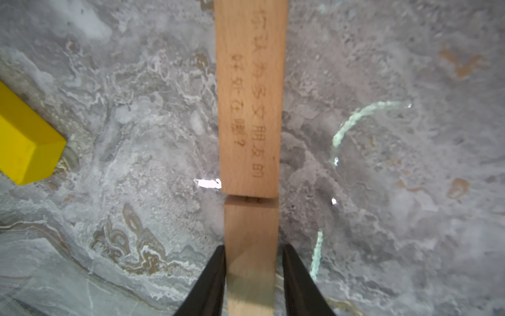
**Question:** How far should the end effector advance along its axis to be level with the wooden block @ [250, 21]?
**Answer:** Estimated 8 mm.

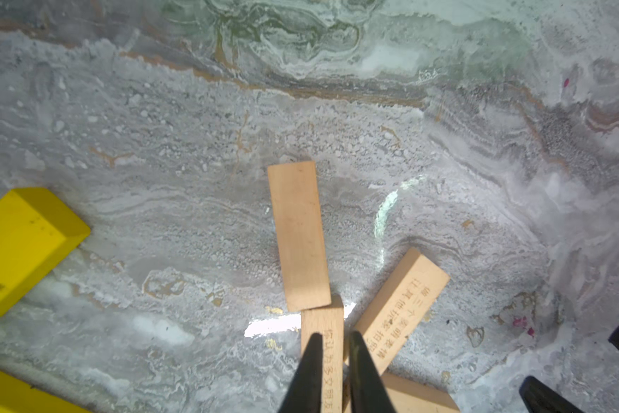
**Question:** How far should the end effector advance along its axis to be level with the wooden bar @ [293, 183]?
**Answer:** Estimated 53 mm.

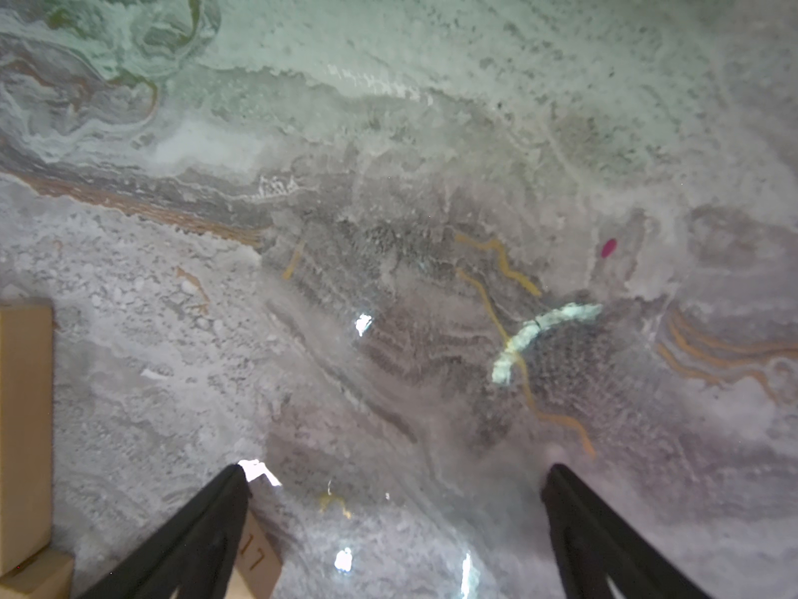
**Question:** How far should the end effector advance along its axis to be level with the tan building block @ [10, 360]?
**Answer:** Estimated 16 mm.

